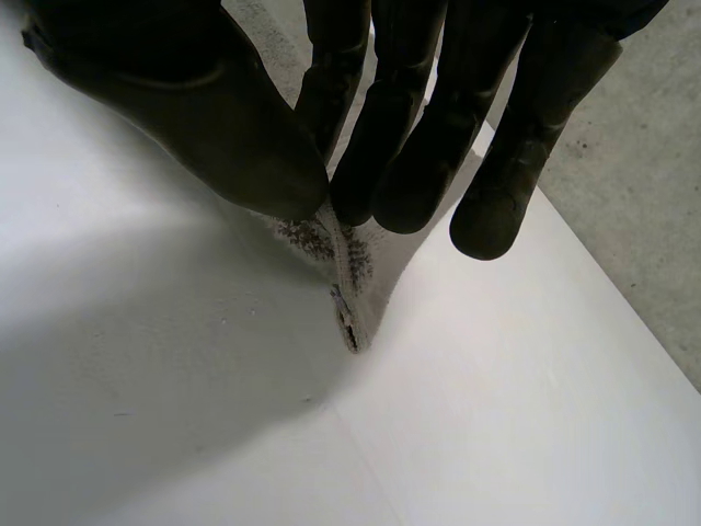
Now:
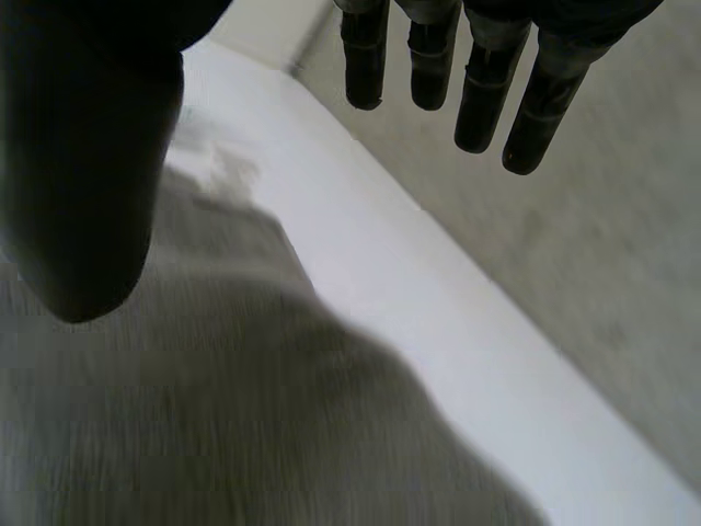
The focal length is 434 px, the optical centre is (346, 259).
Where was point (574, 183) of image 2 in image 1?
out of view
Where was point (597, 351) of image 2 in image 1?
[561, 168]
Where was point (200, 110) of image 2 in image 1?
out of view
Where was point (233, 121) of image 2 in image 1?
out of view
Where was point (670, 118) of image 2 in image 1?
out of view
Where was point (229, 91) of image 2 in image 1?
out of view
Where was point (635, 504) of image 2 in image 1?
[565, 278]
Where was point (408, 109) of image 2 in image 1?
out of view
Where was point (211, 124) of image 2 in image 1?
out of view
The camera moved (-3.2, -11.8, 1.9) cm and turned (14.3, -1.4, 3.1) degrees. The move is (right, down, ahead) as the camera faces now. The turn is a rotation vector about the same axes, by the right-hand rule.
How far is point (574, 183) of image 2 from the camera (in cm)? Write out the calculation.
Same point in image 1: out of view, so can't triangulate
Depth ≈ 59.7 cm
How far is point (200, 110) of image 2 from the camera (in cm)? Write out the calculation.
Same point in image 1: out of view, so can't triangulate
Depth ≈ 51.9 cm
